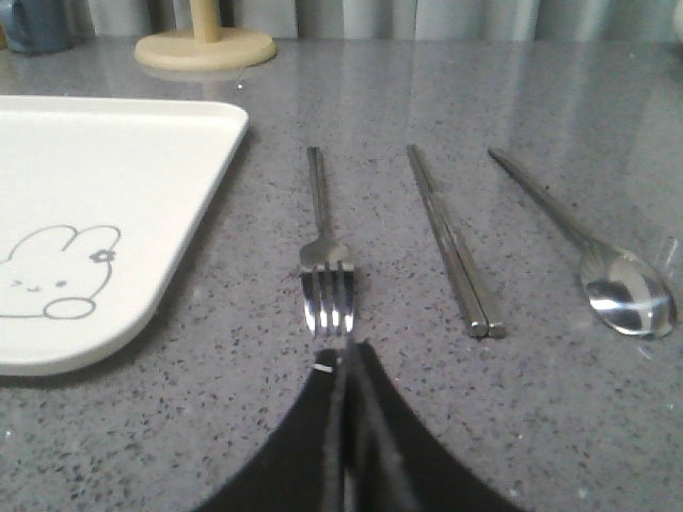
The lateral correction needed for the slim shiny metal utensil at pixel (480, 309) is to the right.
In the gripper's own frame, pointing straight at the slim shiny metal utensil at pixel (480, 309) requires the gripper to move down.
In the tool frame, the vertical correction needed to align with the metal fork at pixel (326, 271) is 21 mm down.
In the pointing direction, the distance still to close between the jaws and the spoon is 101 mm.
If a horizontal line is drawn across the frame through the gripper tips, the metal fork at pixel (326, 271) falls above it.
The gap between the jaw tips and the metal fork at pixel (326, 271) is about 115 mm.
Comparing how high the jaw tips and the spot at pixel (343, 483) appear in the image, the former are higher.
